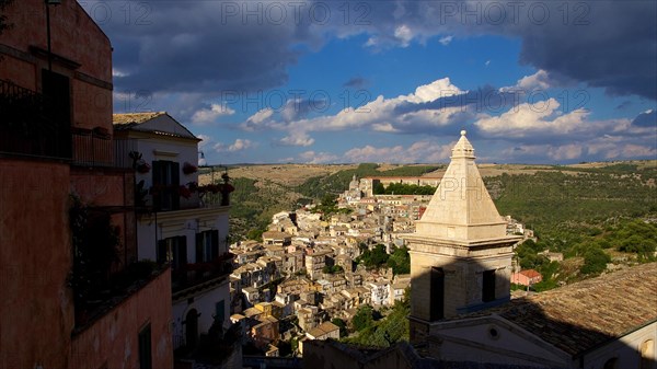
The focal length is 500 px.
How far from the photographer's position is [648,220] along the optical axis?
63188mm

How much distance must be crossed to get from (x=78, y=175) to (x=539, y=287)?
126ft

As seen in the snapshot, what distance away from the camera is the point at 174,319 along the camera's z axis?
13.0 meters

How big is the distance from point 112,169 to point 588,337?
964cm

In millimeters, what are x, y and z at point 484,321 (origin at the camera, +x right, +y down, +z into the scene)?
(3177, 2787, 10234)

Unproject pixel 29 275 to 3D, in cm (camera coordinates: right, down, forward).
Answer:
(-265, 81, 445)

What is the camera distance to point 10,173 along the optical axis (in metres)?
4.16

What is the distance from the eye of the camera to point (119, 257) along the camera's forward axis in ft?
28.8

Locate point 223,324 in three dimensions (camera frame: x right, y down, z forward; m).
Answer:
(-3.28, 4.39, 15.75)

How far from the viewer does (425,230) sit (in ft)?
42.4

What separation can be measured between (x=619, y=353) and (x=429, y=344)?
13.0 feet

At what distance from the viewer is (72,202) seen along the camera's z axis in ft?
17.9

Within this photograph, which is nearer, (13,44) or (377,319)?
(13,44)

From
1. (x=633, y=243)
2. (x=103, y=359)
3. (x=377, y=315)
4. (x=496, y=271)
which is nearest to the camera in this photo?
(x=103, y=359)

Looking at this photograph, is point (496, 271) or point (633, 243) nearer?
point (496, 271)

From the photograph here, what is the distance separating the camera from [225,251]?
15.7 meters

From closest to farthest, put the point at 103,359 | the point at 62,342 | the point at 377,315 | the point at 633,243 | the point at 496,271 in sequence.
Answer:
the point at 62,342 → the point at 103,359 → the point at 496,271 → the point at 633,243 → the point at 377,315

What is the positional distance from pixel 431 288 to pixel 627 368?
15.0 ft

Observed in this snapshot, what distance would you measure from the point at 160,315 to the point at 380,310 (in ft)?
215

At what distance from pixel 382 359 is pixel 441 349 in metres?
2.01

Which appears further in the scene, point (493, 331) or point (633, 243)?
point (633, 243)

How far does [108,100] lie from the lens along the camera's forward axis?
34.9 ft

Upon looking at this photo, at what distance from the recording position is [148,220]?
12.0 metres
